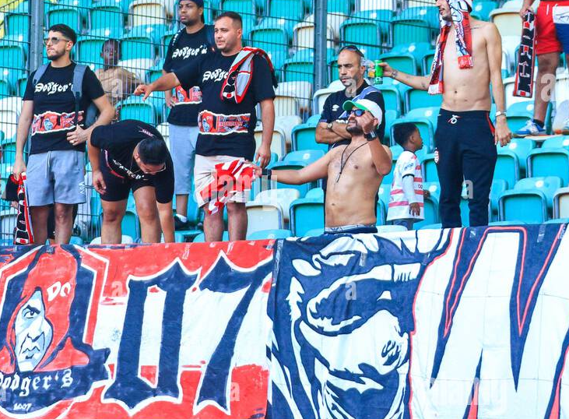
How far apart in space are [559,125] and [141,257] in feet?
11.5

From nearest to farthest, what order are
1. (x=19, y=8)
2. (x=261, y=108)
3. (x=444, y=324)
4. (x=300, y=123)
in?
1. (x=444, y=324)
2. (x=261, y=108)
3. (x=300, y=123)
4. (x=19, y=8)

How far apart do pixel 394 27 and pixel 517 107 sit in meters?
2.42

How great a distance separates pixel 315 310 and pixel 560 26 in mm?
3480

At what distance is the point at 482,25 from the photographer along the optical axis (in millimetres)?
11344

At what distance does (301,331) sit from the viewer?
34.7 ft

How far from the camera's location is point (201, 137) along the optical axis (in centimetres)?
1192

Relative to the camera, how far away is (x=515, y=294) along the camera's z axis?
981cm

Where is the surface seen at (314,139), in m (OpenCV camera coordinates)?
(0.25, -0.59, 14.43)

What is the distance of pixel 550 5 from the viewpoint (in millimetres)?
12765

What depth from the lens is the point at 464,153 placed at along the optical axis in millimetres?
11026

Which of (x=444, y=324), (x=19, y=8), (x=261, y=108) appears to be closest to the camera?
(x=444, y=324)

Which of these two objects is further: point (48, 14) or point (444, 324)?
point (48, 14)

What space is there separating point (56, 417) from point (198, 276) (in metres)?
1.36

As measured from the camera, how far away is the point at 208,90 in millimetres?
12006

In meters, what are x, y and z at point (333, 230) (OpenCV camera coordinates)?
(0.31, 0.13, 11.00)

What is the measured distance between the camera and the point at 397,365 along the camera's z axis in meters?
10.2

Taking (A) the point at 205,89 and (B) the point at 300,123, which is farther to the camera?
(B) the point at 300,123

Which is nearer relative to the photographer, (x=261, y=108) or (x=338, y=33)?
(x=261, y=108)

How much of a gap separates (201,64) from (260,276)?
2.11m

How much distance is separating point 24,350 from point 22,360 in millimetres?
64

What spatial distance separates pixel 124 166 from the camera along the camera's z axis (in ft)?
39.4

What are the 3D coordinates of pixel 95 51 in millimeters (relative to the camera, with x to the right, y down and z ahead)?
(-1761, -1468, 15964)
